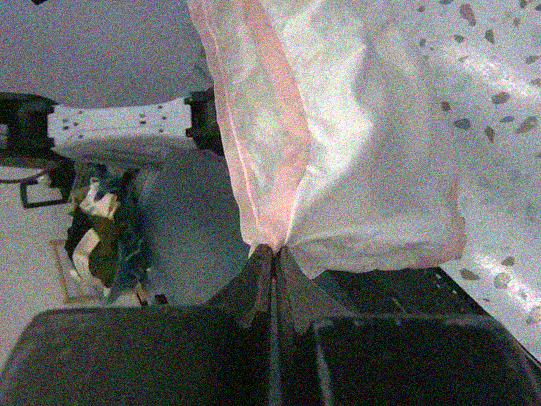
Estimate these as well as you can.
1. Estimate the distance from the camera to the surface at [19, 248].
94.1 in
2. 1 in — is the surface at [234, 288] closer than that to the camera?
no
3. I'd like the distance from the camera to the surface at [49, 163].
18.2 in
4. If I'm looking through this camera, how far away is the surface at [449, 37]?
15.1 in
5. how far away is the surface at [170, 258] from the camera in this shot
31.0 in
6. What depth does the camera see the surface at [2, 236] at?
92.9 in
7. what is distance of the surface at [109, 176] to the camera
34.7 in
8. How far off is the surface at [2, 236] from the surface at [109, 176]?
84.3 in
